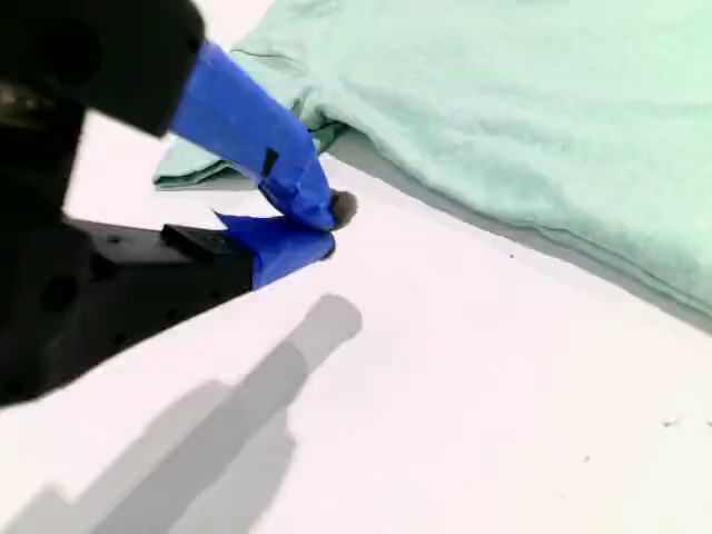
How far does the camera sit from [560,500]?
9.9 cm

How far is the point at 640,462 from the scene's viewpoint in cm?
9.9

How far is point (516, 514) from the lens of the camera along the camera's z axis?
10.0cm

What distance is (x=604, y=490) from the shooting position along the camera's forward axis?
0.10 metres

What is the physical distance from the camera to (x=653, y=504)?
0.09 m

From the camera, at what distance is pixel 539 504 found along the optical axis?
0.10 meters

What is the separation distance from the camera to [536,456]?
0.347ft
